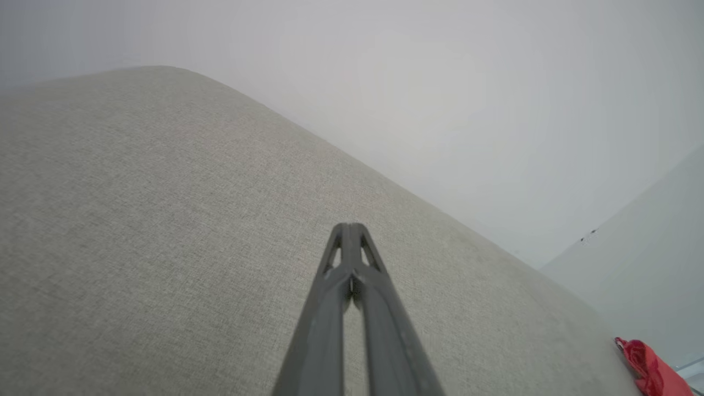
The distance from the camera to the spot at pixel (66, 137) is 22.0 cm.
The distance from the camera to the spot at pixel (350, 23) is 53.4 cm.
The distance from the camera to the spot at pixel (200, 40) is 57.6 cm.
The distance from the camera to the spot at pixel (237, 80) is 60.8 cm.
The distance from the camera to the spot at pixel (356, 163) is 46.0 cm.
